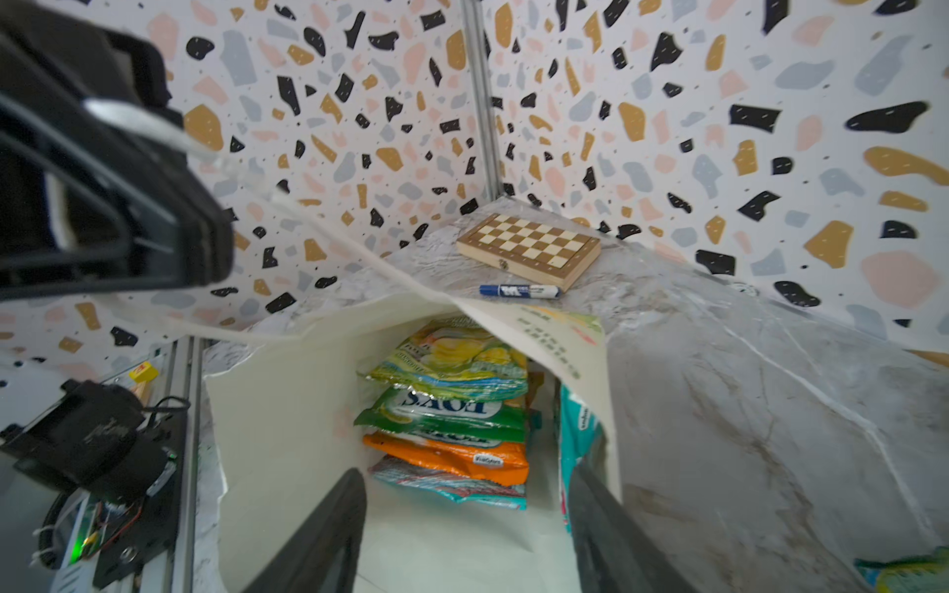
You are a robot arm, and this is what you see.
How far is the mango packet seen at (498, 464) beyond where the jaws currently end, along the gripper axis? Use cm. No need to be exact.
~11 cm.
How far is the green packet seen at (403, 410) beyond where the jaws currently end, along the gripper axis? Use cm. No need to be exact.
~14 cm.
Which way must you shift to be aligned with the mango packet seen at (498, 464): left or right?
Right.
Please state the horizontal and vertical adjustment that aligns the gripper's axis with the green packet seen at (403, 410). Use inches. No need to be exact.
2 in to the left, then 4 in down.
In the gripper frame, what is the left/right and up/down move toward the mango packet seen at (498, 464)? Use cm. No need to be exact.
2 cm to the right, then 13 cm down.
